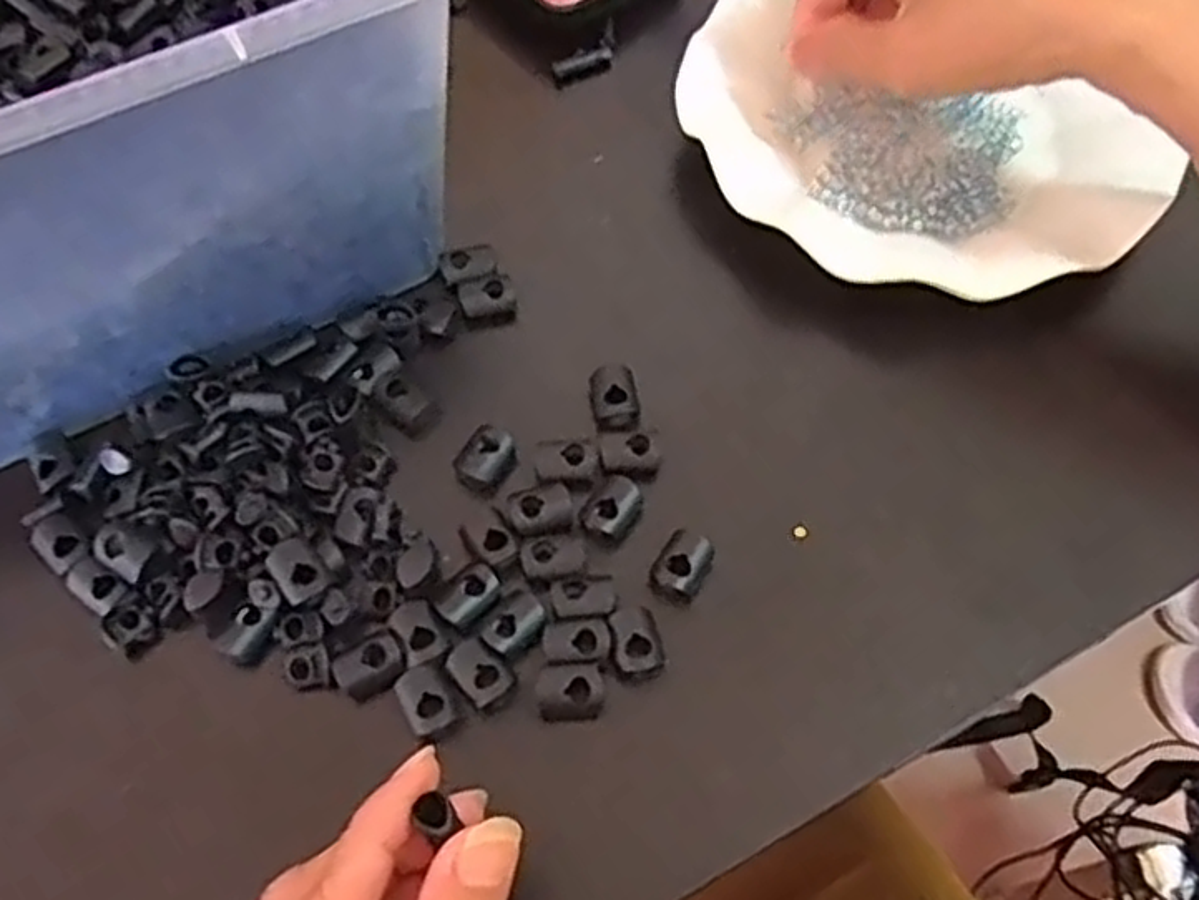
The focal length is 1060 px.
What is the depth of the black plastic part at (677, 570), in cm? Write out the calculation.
Endpoints: (700, 535), (664, 597)
True size ≈ 2.3 cm
Apparent size = sqrt((700 - 664)^2 + (597 - 535)^2) = 72 px
Depth = focal length * true size / apparent size = 1060 * 2.3 / 72 = 33.9 cm
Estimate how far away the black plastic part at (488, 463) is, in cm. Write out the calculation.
Endpoints: (507, 431), (465, 487)
True size ≈ 2.3 cm
Apparent size = sqrt((507 - 465)^2 + (487 - 431)^2) = 70 px
Depth = focal length * true size / apparent size = 1060 * 2.3 / 70 = 34.8 cm
